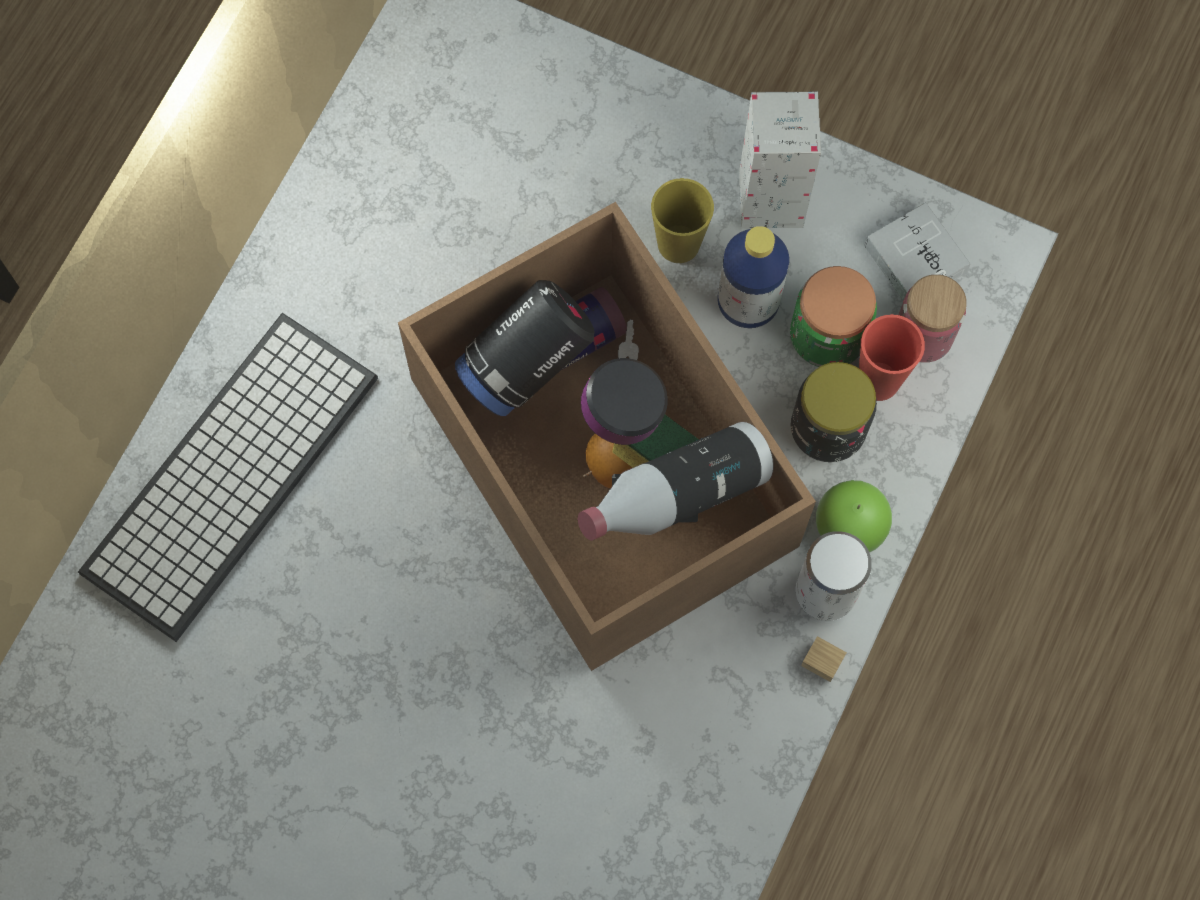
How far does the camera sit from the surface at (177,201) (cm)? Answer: 209 centimeters
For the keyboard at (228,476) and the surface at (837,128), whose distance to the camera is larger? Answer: the surface at (837,128)
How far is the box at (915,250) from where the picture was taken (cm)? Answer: 230 centimeters
